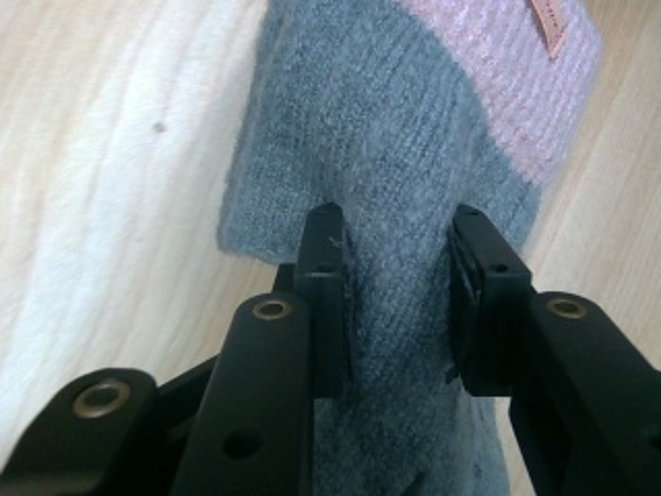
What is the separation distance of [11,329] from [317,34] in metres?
0.145

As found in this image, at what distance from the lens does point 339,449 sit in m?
0.094

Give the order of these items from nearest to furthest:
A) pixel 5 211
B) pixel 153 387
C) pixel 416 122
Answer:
pixel 153 387 → pixel 416 122 → pixel 5 211

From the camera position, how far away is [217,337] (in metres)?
0.162

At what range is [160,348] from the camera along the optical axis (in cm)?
16.1

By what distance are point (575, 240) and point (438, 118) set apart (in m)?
0.113

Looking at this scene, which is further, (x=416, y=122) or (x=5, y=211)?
(x=5, y=211)

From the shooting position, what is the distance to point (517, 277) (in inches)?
2.97

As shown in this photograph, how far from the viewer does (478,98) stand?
0.096m

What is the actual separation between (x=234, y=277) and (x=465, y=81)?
0.343 feet

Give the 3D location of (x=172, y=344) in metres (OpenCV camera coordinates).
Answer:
(-0.055, 0.034, 0.161)

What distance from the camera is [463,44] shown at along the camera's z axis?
0.306ft

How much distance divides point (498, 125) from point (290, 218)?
2.12 inches

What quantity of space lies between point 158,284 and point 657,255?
7.64 inches

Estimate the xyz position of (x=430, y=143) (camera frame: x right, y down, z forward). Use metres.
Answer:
(0.020, -0.021, 0.089)

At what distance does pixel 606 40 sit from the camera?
7.00 inches

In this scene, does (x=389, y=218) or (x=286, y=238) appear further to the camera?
(x=286, y=238)

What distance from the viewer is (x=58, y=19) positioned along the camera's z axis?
0.168 metres

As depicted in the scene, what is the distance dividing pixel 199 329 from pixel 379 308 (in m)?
0.091

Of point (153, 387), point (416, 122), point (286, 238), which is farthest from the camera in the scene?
point (286, 238)

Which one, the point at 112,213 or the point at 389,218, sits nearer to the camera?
the point at 389,218

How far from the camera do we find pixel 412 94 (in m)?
0.089

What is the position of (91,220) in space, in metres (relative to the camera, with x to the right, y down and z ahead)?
(-0.084, -0.010, 0.164)
